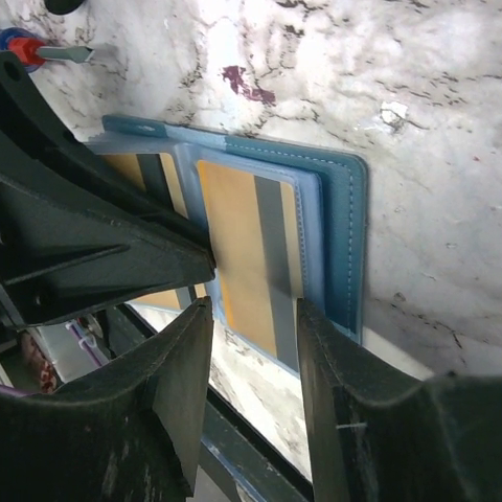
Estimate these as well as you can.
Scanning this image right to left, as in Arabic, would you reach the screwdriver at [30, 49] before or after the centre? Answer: after
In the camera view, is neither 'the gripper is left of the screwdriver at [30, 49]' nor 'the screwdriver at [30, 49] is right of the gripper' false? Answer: no
